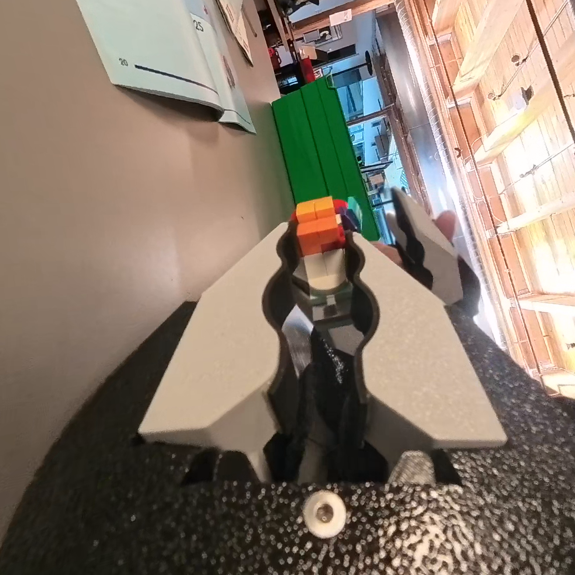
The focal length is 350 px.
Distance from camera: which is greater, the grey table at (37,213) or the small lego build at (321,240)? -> the small lego build
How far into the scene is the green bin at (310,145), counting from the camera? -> ~50.6cm
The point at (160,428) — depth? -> ~6.9cm
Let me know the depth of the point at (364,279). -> ~10.2cm
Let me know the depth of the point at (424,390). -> ~7.1cm
